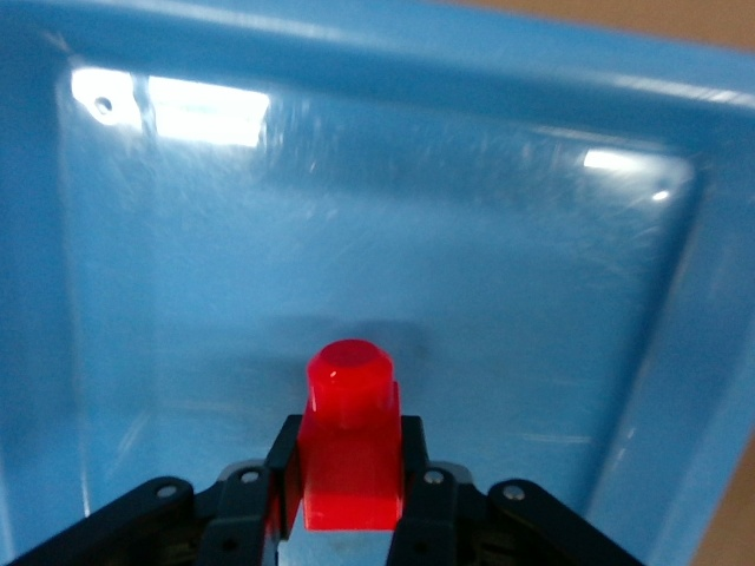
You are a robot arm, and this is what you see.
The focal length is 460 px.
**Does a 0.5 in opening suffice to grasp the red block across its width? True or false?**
False

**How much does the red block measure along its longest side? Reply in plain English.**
around 2.2 in

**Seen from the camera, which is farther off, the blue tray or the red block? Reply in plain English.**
Looks like the blue tray.

